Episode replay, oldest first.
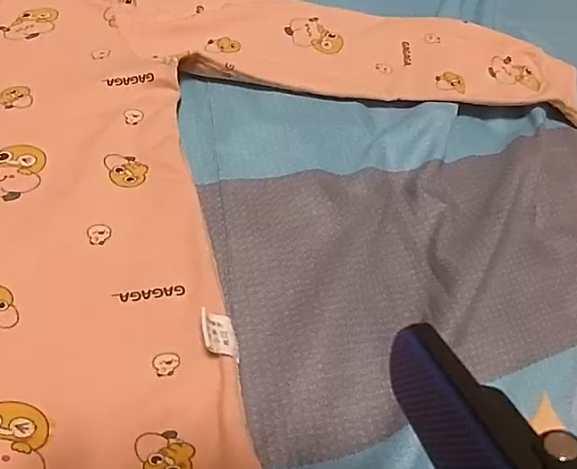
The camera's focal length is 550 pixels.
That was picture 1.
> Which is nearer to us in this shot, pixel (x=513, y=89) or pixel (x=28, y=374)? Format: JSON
{"result": "pixel (x=28, y=374)"}
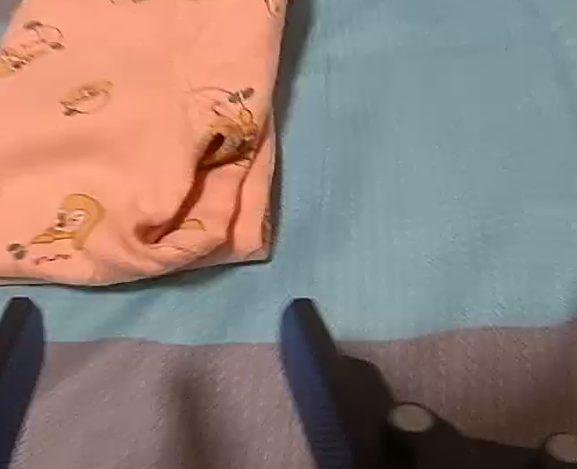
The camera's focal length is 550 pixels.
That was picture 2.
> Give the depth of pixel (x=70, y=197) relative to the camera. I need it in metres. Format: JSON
{"result_m": 0.208}
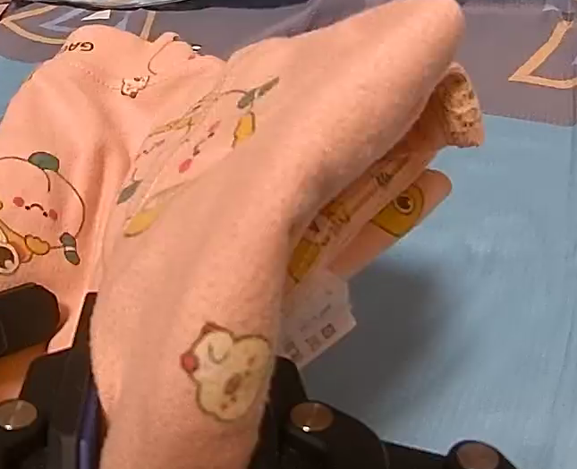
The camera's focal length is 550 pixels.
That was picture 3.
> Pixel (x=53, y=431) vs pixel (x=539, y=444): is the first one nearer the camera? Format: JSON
{"result": true}
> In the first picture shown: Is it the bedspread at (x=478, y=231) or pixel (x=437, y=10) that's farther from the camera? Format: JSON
{"result": "pixel (x=437, y=10)"}
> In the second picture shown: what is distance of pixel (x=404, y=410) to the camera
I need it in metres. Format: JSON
{"result_m": 0.084}
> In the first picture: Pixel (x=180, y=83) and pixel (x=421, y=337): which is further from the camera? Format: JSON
{"result": "pixel (x=180, y=83)"}
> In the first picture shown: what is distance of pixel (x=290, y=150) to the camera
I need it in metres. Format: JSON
{"result_m": 0.335}
